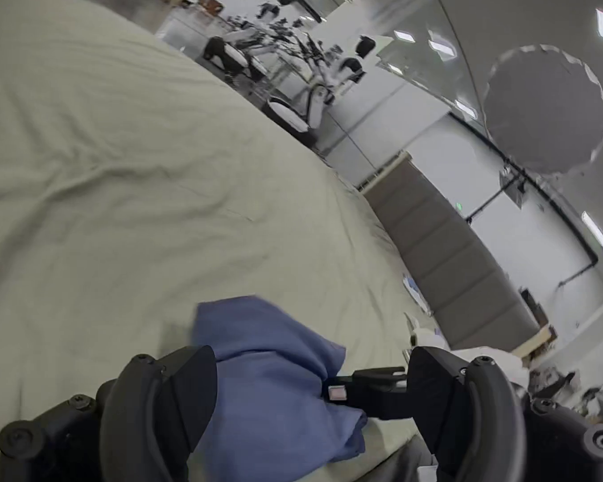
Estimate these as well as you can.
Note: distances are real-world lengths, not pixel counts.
point (485, 248)–point (472, 341) distance = 1.3 ft.
point (295, 131)–point (520, 278) distance = 21.8 ft.
point (495, 220)–point (433, 236) distance = 22.1 ft.
point (433, 236) depth (from camera) = 3.5 ft.
more remote of point (485, 248) and point (495, 220) = Point (495, 220).
point (328, 158) depth estimate = 12.0 ft.
measured depth of point (472, 341) = 2.6 ft.
distance camera to point (295, 131) = 8.3 ft.
